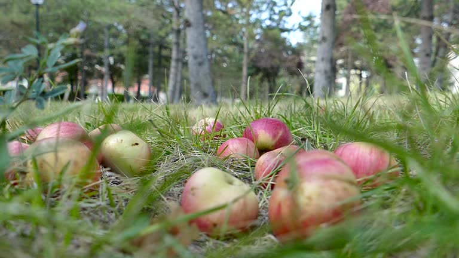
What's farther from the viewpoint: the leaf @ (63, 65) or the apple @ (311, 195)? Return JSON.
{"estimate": "leaf"}
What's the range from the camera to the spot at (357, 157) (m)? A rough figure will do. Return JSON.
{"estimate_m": 0.29}
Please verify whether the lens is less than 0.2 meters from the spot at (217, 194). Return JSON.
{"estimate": false}
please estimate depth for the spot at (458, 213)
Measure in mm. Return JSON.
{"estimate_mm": 174}
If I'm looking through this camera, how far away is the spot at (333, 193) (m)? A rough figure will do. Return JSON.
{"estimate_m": 0.22}
